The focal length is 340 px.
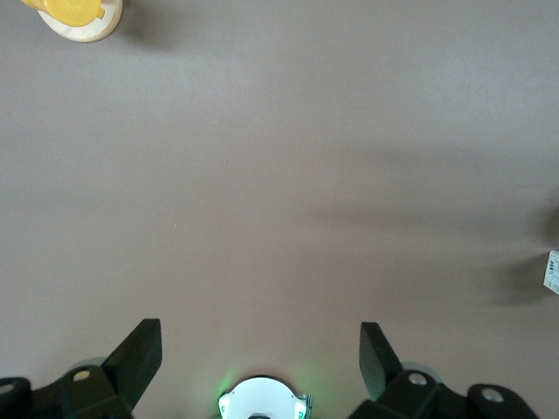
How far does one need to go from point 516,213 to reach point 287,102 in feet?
1.46

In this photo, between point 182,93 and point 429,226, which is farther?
point 429,226

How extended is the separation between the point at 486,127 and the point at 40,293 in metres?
0.88

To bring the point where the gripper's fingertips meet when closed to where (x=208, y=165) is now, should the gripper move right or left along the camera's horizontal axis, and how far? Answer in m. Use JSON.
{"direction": "left", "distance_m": 0.116}

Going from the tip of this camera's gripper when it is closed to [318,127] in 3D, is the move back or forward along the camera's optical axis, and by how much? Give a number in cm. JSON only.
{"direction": "forward", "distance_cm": 39.3}

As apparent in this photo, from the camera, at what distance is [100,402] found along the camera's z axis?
0.284 feet

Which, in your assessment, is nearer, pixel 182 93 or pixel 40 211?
pixel 182 93

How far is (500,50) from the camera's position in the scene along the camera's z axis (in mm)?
515

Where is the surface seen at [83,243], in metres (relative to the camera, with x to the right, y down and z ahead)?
(-0.374, 0.058, 0.632)

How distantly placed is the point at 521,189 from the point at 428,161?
0.570ft

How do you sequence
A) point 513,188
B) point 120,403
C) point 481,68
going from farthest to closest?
1. point 513,188
2. point 481,68
3. point 120,403

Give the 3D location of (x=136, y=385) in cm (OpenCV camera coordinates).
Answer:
(-5.6, 6.6, 12.8)

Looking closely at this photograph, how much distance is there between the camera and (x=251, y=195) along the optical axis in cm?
59.6

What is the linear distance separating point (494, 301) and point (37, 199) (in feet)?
2.87

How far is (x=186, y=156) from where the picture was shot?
1.894ft

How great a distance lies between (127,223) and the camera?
2.026ft

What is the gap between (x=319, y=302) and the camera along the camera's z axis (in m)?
0.66

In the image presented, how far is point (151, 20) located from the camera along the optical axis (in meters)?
0.51

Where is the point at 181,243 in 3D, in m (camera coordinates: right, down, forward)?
(-0.187, 0.055, 0.627)

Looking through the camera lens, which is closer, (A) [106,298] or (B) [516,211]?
(B) [516,211]

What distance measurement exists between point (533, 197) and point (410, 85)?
0.30 m

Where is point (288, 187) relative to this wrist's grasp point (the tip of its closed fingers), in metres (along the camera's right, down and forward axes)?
(0.021, -0.107, 0.424)

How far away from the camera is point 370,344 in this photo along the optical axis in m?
0.13

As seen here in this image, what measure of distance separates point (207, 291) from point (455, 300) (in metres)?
0.48

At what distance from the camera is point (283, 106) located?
548mm

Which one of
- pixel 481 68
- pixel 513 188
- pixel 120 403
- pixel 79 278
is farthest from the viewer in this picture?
pixel 79 278

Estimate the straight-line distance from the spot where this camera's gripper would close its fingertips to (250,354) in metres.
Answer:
0.58
